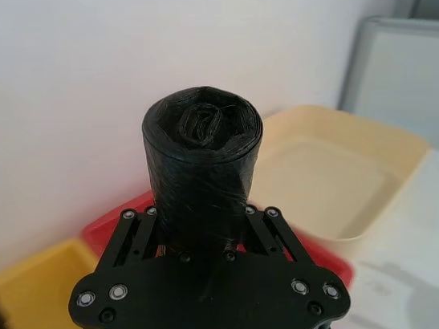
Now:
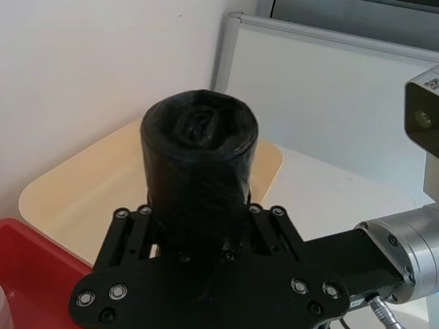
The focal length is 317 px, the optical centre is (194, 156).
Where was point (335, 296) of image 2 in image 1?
on the gripper
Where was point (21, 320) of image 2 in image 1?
hidden
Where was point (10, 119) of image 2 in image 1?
hidden
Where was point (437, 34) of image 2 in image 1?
out of view
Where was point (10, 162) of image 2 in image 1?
hidden
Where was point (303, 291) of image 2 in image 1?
on the gripper
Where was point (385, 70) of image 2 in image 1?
out of view
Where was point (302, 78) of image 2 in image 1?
out of view
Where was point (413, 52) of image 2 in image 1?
out of view
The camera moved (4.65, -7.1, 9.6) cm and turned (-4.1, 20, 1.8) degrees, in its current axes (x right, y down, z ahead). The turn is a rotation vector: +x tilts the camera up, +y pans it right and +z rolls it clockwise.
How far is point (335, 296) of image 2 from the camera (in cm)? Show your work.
Same point in image 1: it moves with the camera, so can't triangulate
Depth: about 10.8 cm
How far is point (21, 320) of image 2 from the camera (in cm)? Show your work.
Same point in image 1: hidden, so can't triangulate
Depth: about 32.4 cm
